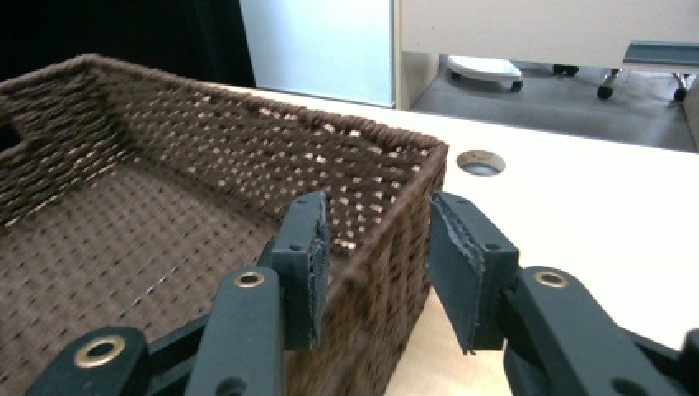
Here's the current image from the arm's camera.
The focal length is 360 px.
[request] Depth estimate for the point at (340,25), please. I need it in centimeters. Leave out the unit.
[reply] 151.1
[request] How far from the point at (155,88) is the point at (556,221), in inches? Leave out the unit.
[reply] 14.3
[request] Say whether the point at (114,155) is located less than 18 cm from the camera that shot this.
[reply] no
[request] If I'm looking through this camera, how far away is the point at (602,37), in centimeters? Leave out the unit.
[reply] 117.8
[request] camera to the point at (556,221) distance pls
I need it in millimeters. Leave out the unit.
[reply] 298
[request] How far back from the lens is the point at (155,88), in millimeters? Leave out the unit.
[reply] 314
